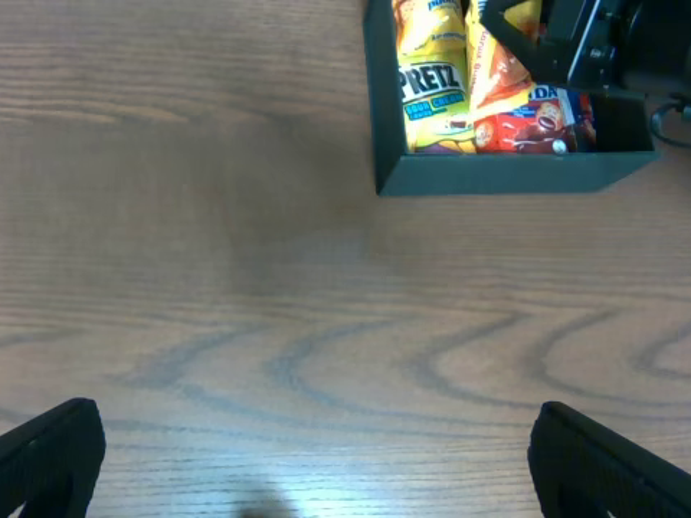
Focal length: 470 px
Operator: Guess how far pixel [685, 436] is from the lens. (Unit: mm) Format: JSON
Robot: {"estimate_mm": 396}
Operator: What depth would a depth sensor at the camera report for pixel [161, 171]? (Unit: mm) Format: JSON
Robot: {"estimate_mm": 387}
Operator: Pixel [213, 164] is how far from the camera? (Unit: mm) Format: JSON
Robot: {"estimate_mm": 395}
